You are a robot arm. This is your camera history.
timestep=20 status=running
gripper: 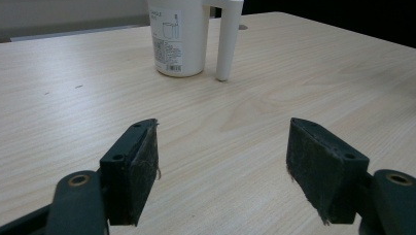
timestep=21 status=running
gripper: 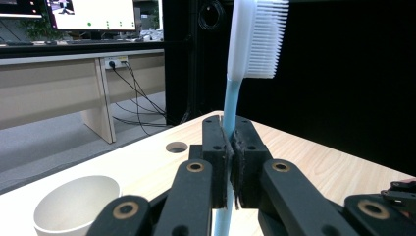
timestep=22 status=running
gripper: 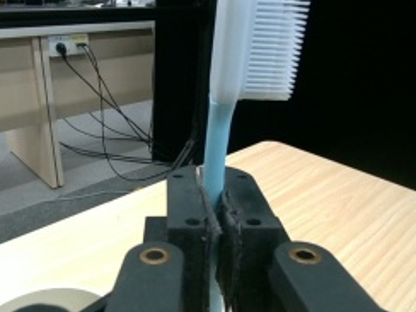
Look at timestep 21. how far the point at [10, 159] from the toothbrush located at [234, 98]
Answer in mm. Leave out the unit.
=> 1858
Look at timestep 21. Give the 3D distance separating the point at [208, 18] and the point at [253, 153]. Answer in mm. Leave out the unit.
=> 1305
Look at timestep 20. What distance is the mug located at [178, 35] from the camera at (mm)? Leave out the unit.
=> 250
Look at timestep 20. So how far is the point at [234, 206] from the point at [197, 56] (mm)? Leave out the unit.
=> 190
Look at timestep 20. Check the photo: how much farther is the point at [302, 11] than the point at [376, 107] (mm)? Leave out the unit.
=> 836
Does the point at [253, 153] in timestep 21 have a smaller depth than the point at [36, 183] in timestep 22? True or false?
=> True.
